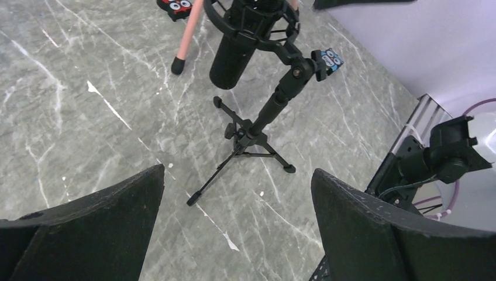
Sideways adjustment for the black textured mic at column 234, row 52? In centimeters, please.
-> 0.9 cm left.
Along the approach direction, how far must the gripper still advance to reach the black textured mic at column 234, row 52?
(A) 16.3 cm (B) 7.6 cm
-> A
